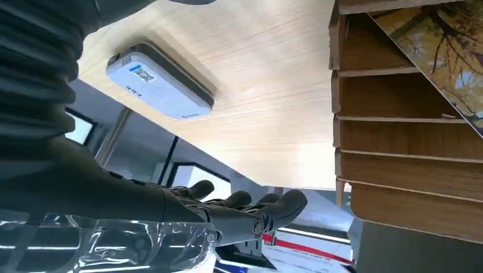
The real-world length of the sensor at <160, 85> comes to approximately 12.3 centimetres.
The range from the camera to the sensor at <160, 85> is 28.7 centimetres.
